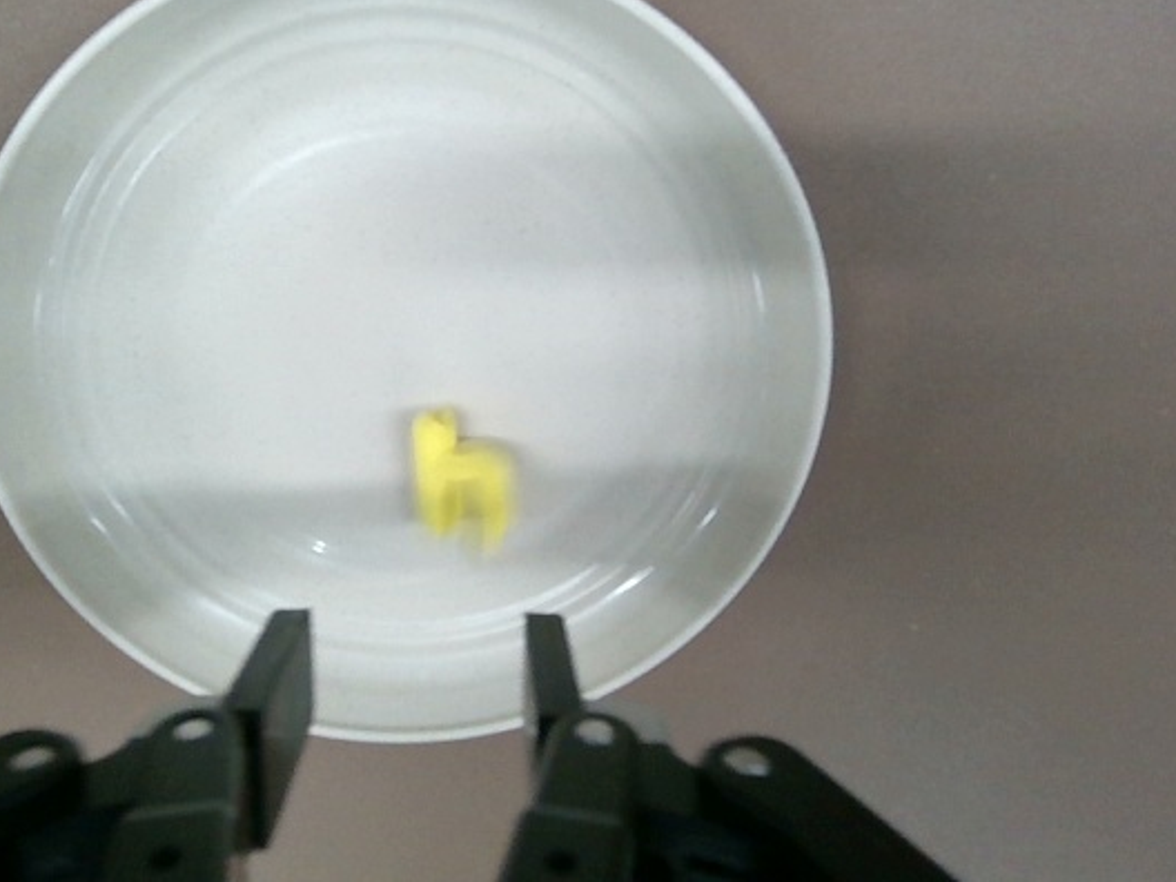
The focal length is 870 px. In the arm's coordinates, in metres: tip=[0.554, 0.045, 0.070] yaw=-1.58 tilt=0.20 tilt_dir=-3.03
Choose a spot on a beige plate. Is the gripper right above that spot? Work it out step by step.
Beige plate: at (206, 168)
Going straight down, the gripper lands at: (427, 503)
Offset right in the image ≈ -0.048 m
Offset up in the image ≈ 0.088 m
Image right, in the arm's axes = (cos(yaw), sin(yaw)) = (cos(-1.58), sin(-1.58)) = (-0.009, -1.000)
Image up, in the arm's axes = (-sin(yaw), cos(yaw)) = (1.000, -0.009)
Move = offset right * image right + offset up * image up = -0.048 * (-0.009, -1.000) + 0.088 * (1.000, -0.009) = (0.088, 0.047) m
New position = tip + move = (0.554, 0.045) + (0.088, 0.047) = (0.642, 0.092) m
Distance to move = sqrt(0.088^2 + 0.047^2) = 0.100 m
Lined up (within 0.02 m)? 0.100 >= 0.02, so no
